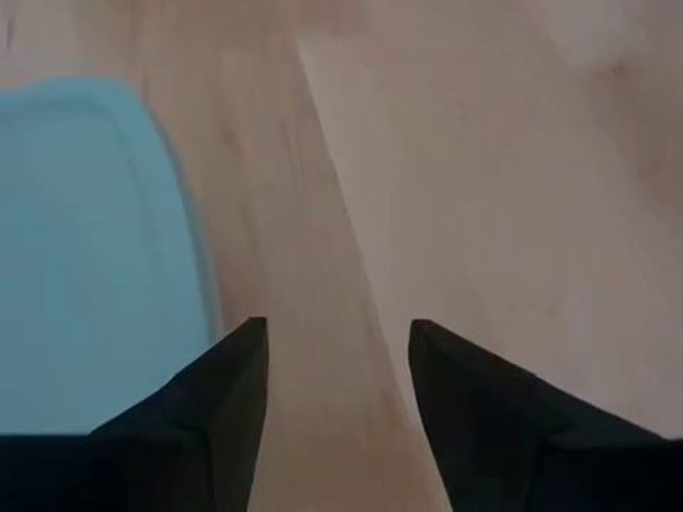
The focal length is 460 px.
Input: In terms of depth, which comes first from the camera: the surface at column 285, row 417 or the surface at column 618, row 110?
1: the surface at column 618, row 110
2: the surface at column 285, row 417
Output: 2
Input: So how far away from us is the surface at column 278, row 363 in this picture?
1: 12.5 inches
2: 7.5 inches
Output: 2
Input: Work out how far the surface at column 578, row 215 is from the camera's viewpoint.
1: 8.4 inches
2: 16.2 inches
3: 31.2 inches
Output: 1
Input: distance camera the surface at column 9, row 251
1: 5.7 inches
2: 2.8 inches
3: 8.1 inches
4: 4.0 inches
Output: 3
